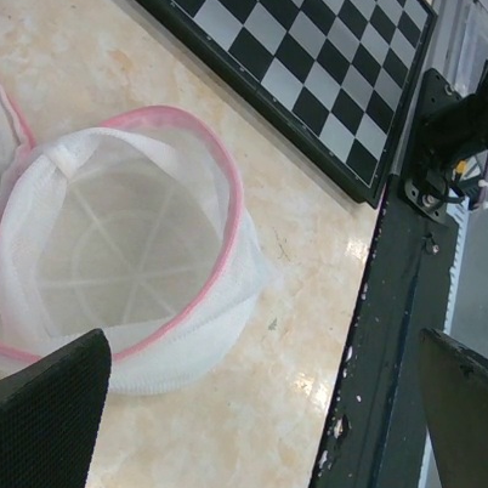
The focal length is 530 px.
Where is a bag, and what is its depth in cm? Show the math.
Position in the image: (103, 262)
Endpoints: (12, 188), (238, 337)
Size in pixels = sqrt((238 - 12)**2 + (337 - 188)**2) = 271 px
Physical size ~ 16.4 cm
Depth = focal length * physical size / size in pixels = 530 * 16.4 / 271 = 32.1 cm
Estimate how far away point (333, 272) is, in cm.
47.5
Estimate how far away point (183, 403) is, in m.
0.36
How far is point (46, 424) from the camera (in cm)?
10.5
